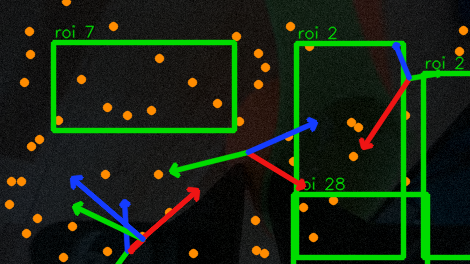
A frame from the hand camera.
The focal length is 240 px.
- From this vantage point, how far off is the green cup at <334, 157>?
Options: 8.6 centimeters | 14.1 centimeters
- 14.1 centimeters
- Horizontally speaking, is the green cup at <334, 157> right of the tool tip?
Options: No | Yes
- Yes
